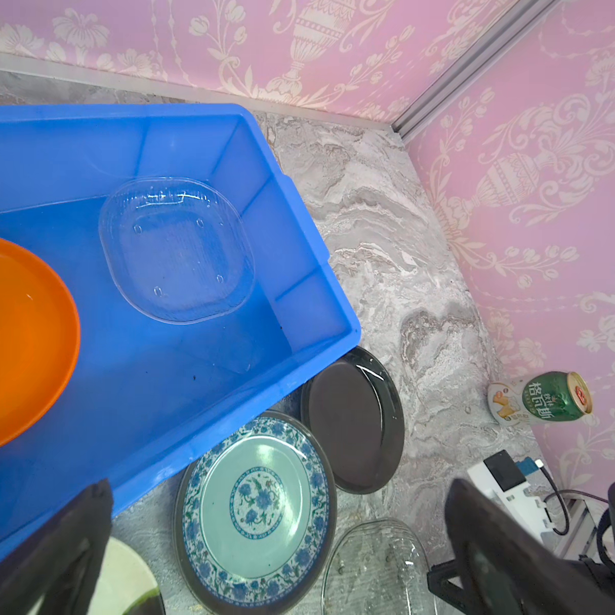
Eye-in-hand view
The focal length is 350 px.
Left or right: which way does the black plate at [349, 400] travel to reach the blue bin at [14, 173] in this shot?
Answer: left
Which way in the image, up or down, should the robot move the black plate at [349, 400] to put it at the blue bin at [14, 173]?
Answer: up
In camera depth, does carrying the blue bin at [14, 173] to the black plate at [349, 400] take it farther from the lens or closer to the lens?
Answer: farther
